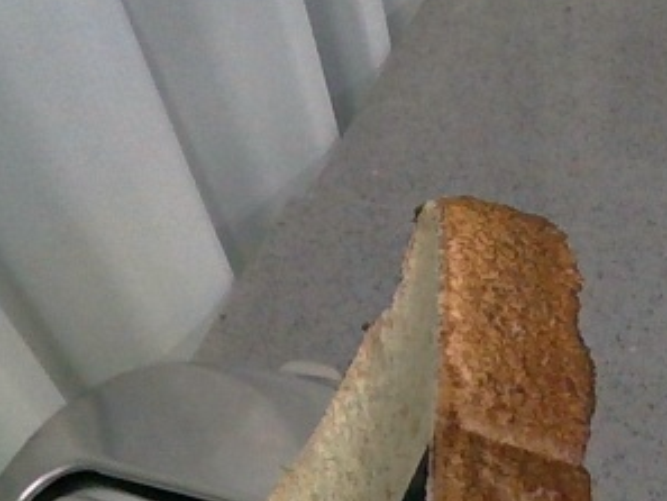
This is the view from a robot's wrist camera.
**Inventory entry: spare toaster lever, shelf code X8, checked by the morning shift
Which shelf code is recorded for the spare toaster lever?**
Shelf code X8

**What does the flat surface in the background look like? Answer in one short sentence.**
It is a grey surface with fine dark speckles.

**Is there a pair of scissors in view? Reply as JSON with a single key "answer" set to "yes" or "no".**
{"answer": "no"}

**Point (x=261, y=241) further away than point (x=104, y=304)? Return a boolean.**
True

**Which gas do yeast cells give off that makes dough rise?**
Carbon dioxide

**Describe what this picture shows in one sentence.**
Bread with a browned side and a pale side stands beside a rounded silvery metal object, with a speckled grey surface and pale, folded-looking panels behind.

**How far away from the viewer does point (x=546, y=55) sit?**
Approximately 62.5 cm.

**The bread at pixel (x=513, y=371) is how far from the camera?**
Approximately 8.1 cm.

